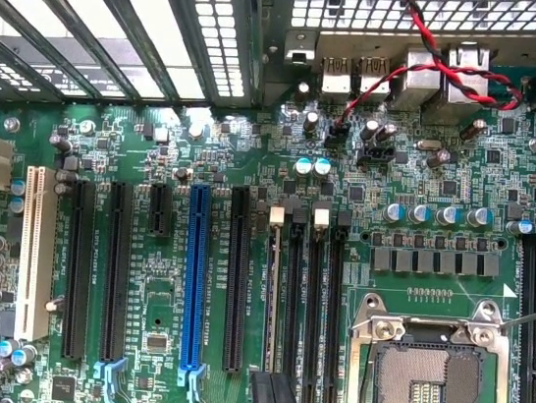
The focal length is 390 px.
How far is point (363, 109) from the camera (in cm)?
19.6
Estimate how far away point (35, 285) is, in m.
0.19
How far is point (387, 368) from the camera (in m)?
0.19
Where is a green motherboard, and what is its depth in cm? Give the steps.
Pixel: (430, 270)
Endpoints: (52, 288), (521, 283)
Apparent size = √((521 − 52)² + (288 − 283)²) = 469 px
Real size ≈ 23.7 cm
Distance = focal length × real size / apparent size = 390 × 23.7 / 469 = 19.7 cm
